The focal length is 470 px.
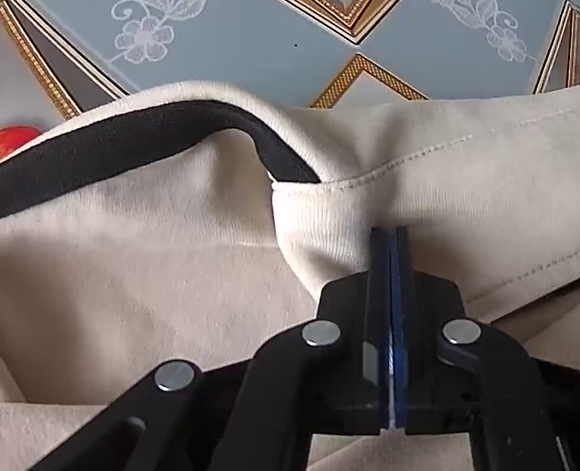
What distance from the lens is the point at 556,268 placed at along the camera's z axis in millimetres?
122

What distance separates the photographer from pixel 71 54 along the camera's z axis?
0.482 ft

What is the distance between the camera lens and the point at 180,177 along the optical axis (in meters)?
0.118

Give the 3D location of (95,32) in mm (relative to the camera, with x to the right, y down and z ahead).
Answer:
(-76, -70, 151)

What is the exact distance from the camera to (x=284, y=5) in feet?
0.556

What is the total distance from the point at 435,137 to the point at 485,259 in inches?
1.44

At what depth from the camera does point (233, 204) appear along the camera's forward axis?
12.1cm

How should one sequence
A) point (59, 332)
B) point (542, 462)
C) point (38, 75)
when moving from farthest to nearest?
1. point (38, 75)
2. point (59, 332)
3. point (542, 462)

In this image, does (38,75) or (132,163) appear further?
(38,75)

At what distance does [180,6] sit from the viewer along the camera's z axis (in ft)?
0.529

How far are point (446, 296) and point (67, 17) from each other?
0.163m

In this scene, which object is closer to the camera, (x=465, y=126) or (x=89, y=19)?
(x=465, y=126)

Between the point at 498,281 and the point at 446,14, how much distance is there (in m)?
0.131

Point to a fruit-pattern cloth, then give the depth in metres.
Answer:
(230,10), 0.164 metres

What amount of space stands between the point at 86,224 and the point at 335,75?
10.2 centimetres

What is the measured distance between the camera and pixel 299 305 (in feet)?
0.397

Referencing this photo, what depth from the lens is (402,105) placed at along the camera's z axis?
127mm

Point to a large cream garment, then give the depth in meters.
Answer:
(117,290), 0.117 meters

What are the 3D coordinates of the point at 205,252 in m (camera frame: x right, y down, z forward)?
(-0.022, 0.005, 0.122)
